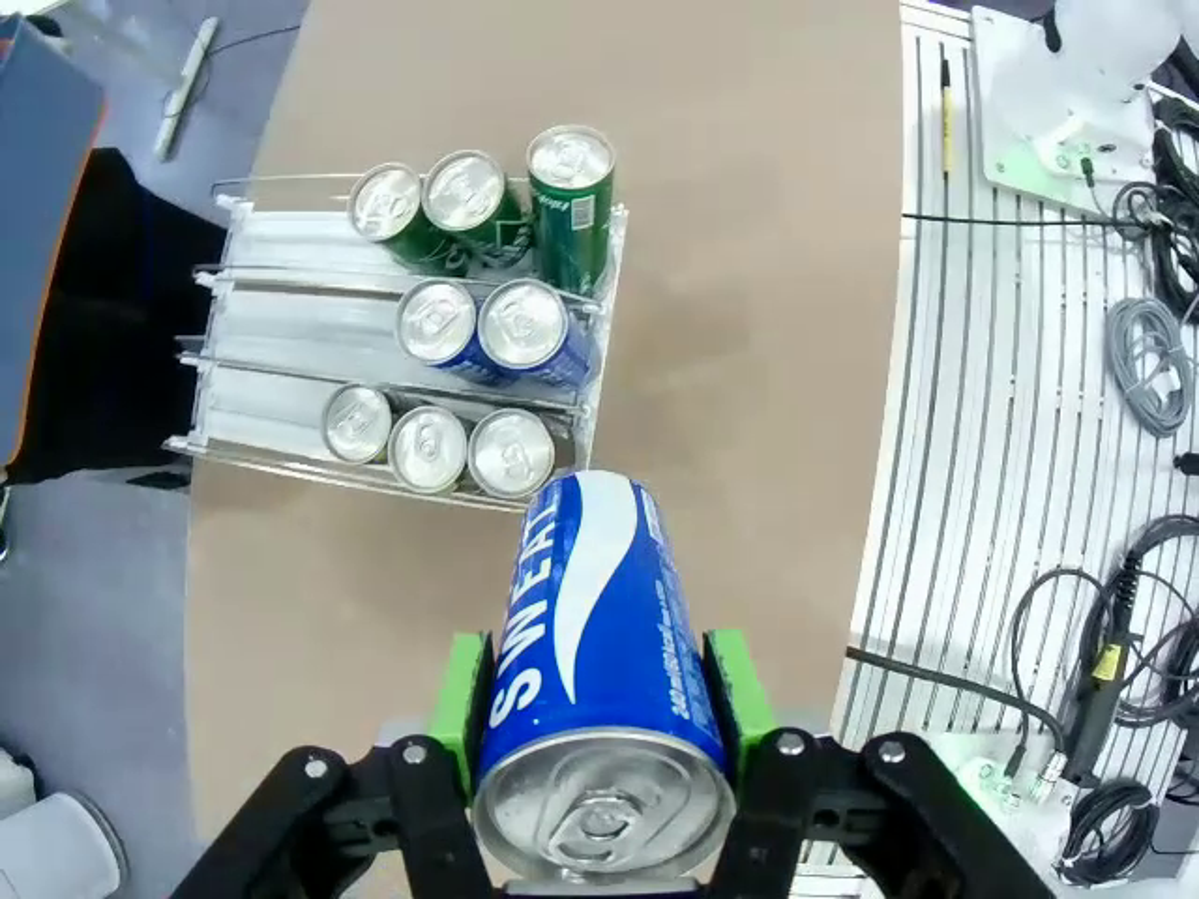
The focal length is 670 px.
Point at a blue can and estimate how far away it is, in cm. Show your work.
Location: (531, 336)
Opposite edges: (526, 374), (548, 287)
Size in the image = √((548 − 526)² + (374 − 287)²) = 90 px
Real size ≈ 5.2 cm
Depth = focal length × real size / size in the image = 670 × 5.2 / 90 = 38.7 cm
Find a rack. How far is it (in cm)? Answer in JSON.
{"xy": [306, 294], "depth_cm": 54.2}
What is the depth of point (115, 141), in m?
1.643
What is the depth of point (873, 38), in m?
0.485
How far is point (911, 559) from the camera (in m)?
0.602
